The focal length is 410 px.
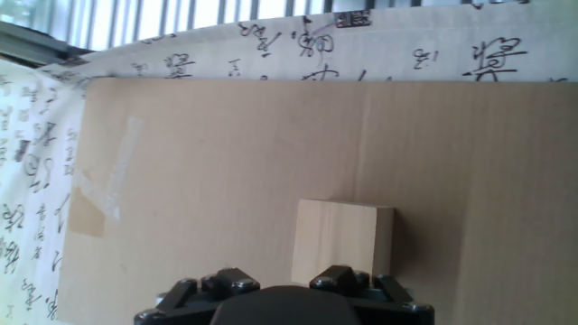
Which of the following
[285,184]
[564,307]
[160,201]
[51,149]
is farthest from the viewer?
[51,149]

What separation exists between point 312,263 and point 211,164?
16.3cm

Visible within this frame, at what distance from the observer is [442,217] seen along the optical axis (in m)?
0.312

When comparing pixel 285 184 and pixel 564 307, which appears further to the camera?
pixel 285 184

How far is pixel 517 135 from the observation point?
298 mm

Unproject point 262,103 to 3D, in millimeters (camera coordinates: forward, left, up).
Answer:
(387, 28, 53)

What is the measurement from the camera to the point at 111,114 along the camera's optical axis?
1.519 ft

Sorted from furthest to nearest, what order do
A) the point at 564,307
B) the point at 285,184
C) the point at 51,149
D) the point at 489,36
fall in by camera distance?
the point at 51,149 → the point at 285,184 → the point at 489,36 → the point at 564,307

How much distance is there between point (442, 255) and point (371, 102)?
0.440 ft

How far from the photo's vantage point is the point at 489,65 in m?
0.315

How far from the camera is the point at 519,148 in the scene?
0.972ft

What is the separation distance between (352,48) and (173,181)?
8.70 inches

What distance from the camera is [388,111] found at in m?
0.338

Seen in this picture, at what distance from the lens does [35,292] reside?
49.6 cm

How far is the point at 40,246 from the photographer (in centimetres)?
50.3

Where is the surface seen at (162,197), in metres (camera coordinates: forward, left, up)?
(0.424, 0.134, -0.040)

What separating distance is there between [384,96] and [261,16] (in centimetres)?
15.3

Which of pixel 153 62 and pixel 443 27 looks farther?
pixel 153 62

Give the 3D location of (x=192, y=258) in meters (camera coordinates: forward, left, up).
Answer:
(0.402, 0.097, -0.098)

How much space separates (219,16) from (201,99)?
0.089m

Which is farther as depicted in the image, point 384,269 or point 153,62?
point 153,62

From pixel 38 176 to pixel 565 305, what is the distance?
22.11 inches

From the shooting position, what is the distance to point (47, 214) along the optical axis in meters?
0.503
